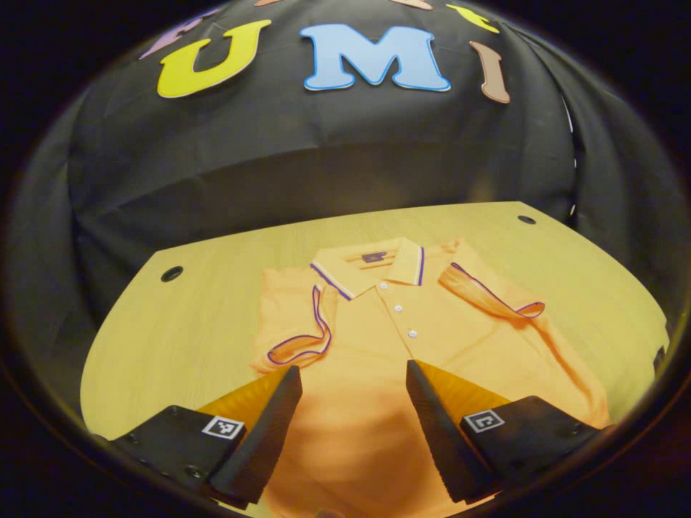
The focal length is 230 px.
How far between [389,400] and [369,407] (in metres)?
0.019

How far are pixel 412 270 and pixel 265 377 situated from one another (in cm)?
25.3

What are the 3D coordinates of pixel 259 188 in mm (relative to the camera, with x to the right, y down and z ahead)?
(-211, -196, 513)

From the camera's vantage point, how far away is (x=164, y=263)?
0.416 meters

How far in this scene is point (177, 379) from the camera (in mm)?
174

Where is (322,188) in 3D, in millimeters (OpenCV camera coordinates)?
(-57, -194, 535)

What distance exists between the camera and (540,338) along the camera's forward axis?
0.180 metres

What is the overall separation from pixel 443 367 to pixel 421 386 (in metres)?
0.101

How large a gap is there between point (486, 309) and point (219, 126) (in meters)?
0.675

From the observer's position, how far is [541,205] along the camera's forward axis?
0.605 metres

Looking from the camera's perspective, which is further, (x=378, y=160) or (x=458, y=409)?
(x=378, y=160)

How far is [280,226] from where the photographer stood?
52.1 cm

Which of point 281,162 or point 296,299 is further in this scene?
point 281,162

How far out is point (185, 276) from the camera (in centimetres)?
36.2

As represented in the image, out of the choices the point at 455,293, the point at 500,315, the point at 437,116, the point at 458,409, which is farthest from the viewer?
the point at 437,116

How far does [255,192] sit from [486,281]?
1.735 ft

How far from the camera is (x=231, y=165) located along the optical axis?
47.1 centimetres

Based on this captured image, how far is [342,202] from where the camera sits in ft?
1.838

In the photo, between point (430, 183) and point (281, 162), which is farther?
point (430, 183)

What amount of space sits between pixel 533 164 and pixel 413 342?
30.49 inches

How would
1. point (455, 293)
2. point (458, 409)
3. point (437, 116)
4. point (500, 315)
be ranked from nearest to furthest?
point (458, 409) < point (500, 315) < point (455, 293) < point (437, 116)

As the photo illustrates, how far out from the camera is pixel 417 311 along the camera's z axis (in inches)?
9.82

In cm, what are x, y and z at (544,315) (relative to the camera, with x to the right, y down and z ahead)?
(24.0, 7.5, 19.2)
